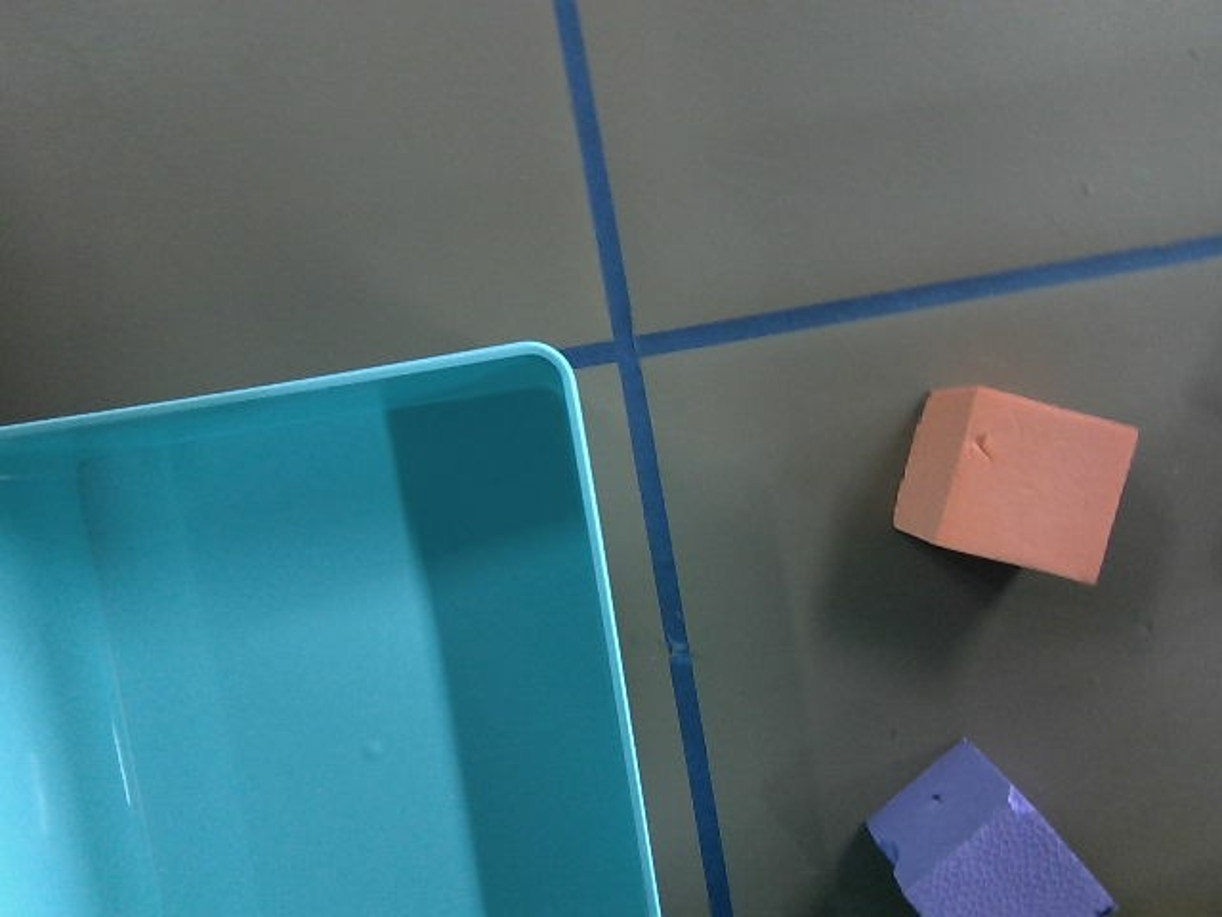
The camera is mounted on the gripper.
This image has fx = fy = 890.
(1) So how far away from us is the purple cube near (984, 841) in this picture?
Solution: Approximately 344 millimeters
(2) So how far away from us is the orange cube near (1011, 482) in this picture?
Solution: Approximately 335 millimeters
(3) Is the orange cube near (1011, 482) small enough across to fit a 40 millimeters opening? Answer yes or no.
Solution: No
(4) Between the purple cube near (984, 841) and the orange cube near (1011, 482), how far is it?
Solution: Approximately 140 millimeters
